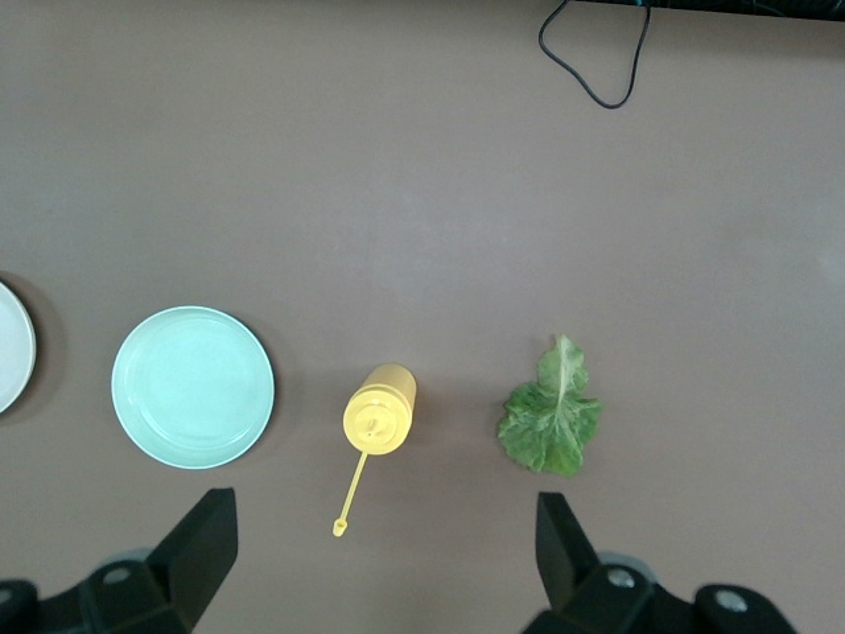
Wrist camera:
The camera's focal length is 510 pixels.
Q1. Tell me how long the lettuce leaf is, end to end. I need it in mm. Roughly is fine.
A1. 156mm

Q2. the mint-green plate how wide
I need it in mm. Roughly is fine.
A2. 198mm

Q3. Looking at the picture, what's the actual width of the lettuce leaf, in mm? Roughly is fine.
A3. 106mm

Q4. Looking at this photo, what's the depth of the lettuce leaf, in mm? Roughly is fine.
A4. 613mm

